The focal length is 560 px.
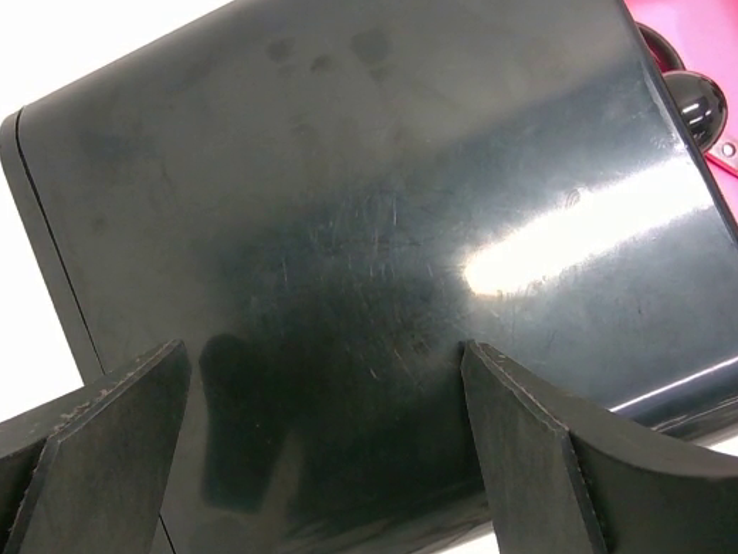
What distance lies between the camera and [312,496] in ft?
0.508

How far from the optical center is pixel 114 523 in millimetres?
101

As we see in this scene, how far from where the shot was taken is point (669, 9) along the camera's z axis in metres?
0.289

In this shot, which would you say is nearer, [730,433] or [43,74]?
[730,433]

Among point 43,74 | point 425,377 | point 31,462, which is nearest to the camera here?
point 31,462

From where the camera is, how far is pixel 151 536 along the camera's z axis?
0.120 m

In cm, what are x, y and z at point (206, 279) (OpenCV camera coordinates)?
(-4.8, 0.1, 16.1)

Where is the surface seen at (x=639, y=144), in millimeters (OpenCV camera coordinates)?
(74, -36, 154)

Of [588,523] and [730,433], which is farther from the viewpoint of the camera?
[730,433]

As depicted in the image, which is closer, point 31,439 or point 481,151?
point 31,439

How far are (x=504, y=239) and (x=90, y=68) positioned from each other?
33.6 cm

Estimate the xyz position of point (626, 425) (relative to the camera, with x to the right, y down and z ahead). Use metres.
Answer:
(0.041, 0.024, 0.090)

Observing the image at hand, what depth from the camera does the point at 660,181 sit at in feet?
0.501

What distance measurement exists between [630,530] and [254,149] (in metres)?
0.134

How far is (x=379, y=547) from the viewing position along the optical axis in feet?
0.513

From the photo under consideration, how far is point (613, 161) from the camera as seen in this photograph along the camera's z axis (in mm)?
154

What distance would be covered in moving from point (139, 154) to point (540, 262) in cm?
12.1

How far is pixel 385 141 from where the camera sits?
15.9 cm

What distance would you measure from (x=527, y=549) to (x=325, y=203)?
0.100 metres

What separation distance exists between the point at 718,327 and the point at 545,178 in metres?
0.060

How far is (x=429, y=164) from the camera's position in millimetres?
158

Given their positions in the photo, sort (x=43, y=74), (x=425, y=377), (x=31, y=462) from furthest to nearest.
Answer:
(x=43, y=74) > (x=425, y=377) > (x=31, y=462)
